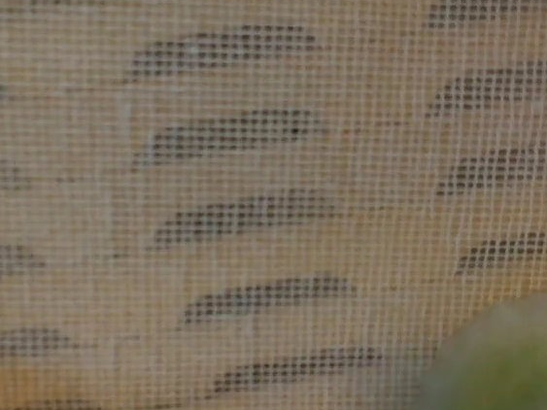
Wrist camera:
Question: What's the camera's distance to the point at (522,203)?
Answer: about 0.149 meters

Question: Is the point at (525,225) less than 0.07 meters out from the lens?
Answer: no

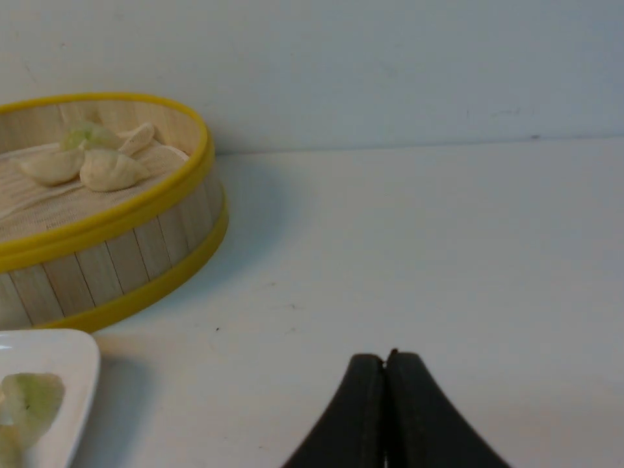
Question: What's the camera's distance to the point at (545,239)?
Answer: about 0.419 meters

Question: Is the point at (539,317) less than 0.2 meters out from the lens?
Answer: no

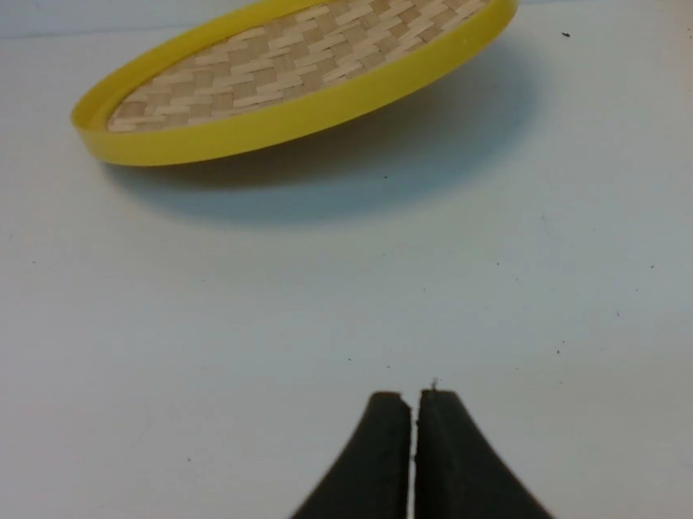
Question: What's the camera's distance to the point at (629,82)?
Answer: about 0.451 meters

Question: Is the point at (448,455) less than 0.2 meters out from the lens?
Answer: yes

